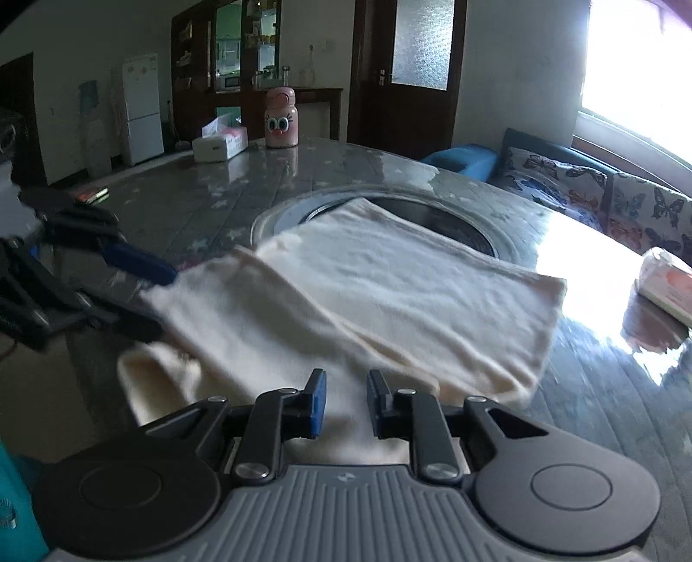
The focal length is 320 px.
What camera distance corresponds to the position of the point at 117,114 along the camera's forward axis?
9.268 feet

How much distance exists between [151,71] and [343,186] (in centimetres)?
429.1

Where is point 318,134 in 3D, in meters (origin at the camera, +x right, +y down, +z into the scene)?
(-0.230, -1.358, 2.377)

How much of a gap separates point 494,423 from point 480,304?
0.208 m

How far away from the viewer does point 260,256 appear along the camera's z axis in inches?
11.44

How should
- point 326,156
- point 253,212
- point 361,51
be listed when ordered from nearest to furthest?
point 253,212 < point 326,156 < point 361,51

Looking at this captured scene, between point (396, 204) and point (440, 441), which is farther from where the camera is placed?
point (396, 204)

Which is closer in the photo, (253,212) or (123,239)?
(123,239)

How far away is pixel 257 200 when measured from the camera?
0.431m

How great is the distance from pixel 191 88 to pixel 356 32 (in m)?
2.856

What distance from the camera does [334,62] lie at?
2076 millimetres

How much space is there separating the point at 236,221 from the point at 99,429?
29.2cm

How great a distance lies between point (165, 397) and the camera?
0.158m

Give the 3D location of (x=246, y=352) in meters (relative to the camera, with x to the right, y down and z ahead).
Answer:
(-0.065, 0.034, 0.201)

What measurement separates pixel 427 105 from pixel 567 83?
106.3cm

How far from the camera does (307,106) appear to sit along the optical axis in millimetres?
2216

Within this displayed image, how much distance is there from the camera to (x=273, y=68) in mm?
2227

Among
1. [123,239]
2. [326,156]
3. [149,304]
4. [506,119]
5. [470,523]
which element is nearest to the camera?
[470,523]

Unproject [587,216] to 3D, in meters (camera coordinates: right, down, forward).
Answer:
(1.249, -0.430, 1.270)

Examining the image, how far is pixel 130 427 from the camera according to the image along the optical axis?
15.7 cm

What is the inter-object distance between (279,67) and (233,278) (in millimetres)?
2983

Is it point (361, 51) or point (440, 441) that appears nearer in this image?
point (440, 441)

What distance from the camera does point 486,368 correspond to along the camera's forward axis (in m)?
0.202
